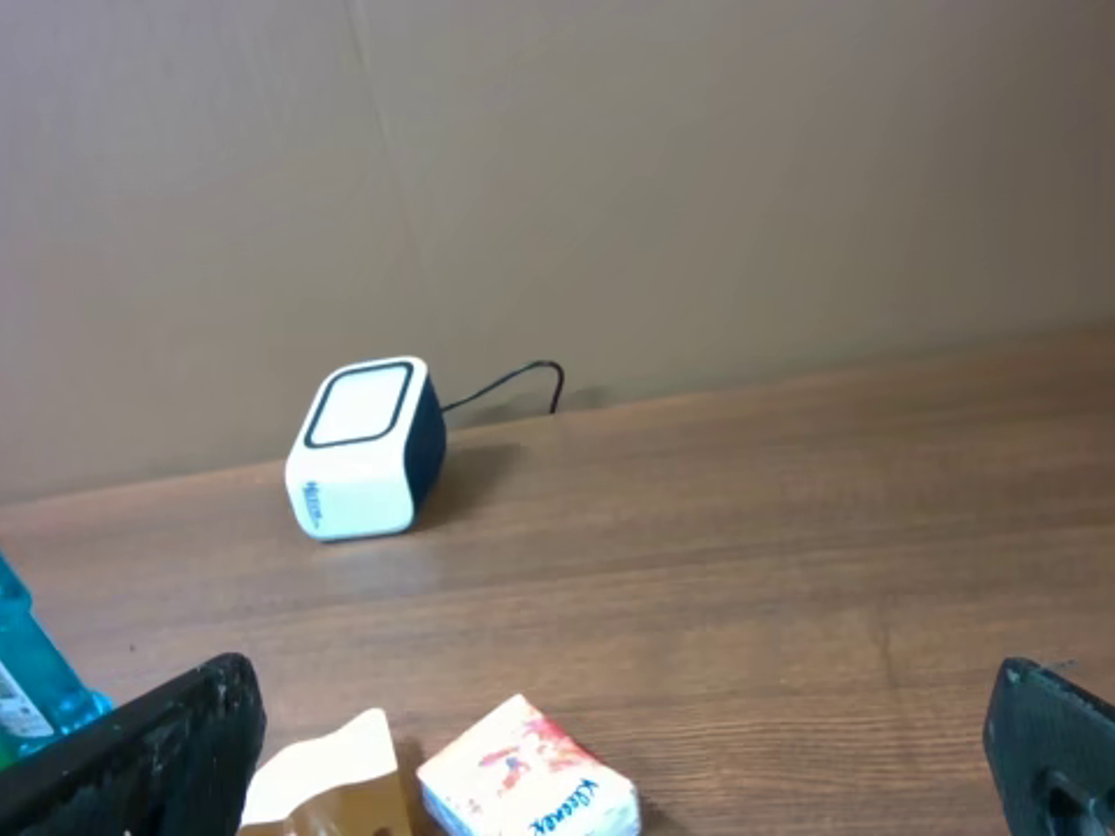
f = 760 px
range to the white barcode scanner:
50.4 cm
the white barcode scanner aperture needed:
11.0 cm
